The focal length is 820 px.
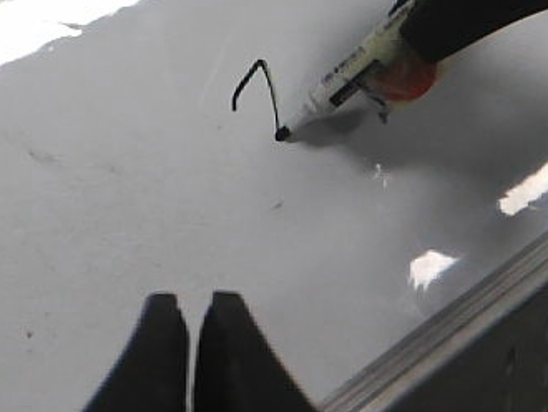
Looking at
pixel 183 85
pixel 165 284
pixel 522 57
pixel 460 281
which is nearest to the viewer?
pixel 165 284

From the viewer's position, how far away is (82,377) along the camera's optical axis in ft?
1.008

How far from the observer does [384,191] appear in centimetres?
38.5

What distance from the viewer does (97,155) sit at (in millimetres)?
333

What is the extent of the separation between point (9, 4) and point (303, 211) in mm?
156

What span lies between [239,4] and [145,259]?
13.3 centimetres

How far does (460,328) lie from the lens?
376mm

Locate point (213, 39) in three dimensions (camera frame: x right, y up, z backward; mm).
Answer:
(-28, 77, -371)

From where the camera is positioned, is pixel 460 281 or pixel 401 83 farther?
pixel 460 281

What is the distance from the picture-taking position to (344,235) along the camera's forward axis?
37.0 cm

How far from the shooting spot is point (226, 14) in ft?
1.237

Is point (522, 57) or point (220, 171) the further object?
point (522, 57)

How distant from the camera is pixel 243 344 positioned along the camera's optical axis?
97 millimetres

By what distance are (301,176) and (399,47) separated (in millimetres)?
72

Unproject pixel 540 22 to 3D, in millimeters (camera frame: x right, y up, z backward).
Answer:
(145, 101, -459)

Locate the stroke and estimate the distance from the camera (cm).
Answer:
(271,92), 37.5 cm

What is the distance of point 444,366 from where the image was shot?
0.365m

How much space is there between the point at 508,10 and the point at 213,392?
26.7 centimetres
